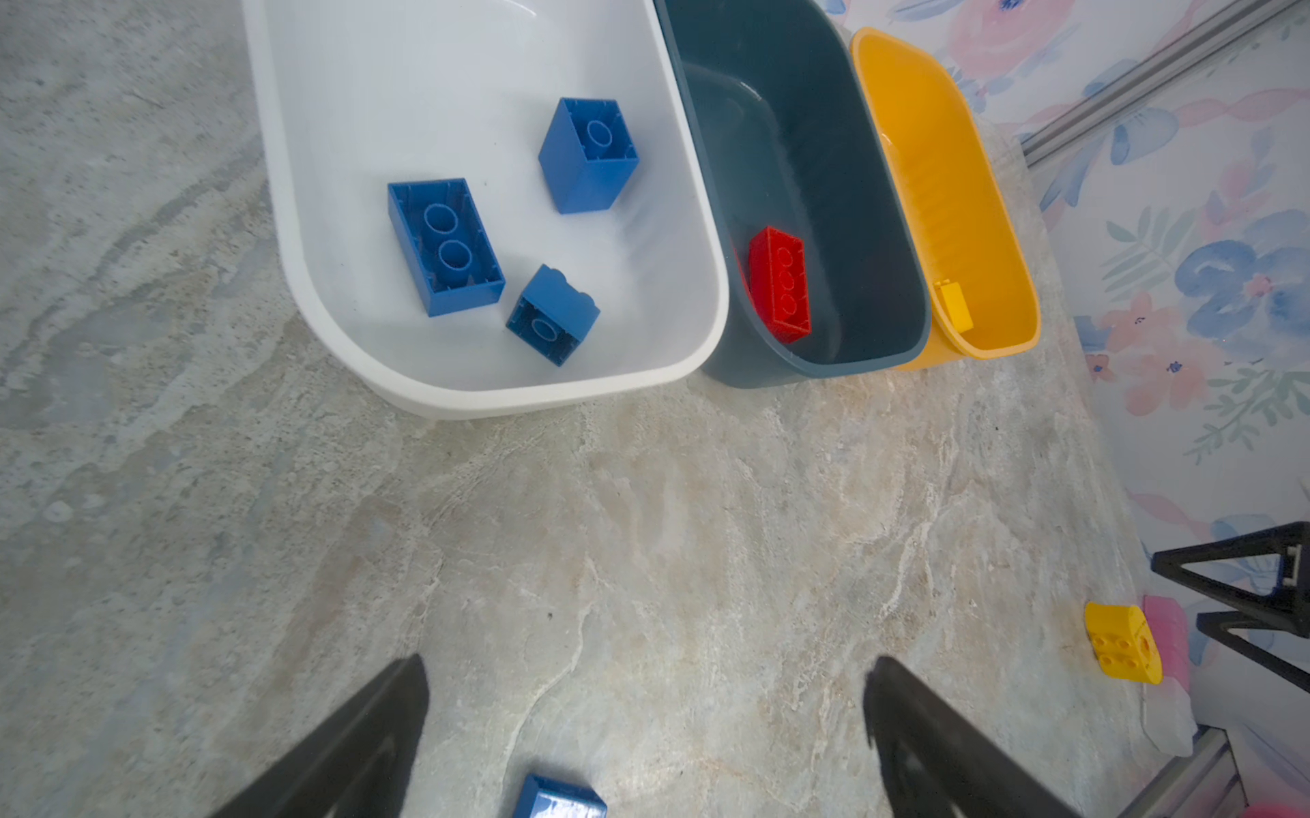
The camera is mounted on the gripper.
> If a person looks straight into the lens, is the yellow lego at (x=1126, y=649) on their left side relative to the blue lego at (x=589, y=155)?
Yes
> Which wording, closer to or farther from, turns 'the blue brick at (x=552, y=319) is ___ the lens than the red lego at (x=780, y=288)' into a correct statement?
Closer to
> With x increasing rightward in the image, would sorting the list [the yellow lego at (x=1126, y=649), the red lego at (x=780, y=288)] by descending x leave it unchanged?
Yes
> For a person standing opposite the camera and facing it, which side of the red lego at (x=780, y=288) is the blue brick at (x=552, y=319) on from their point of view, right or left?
Right
